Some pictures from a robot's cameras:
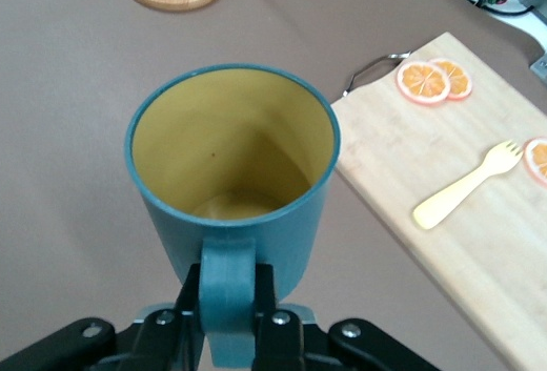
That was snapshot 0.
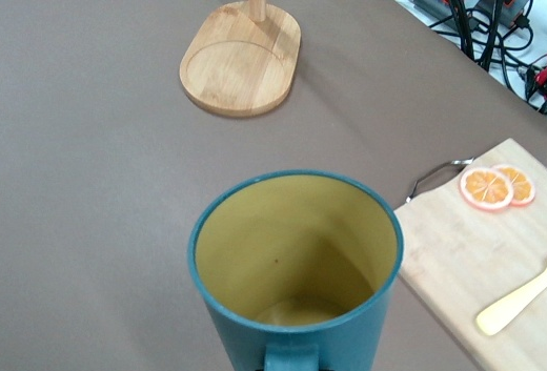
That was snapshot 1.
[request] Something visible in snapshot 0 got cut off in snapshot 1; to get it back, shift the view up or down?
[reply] Down
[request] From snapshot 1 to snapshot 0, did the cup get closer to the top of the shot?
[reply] Yes
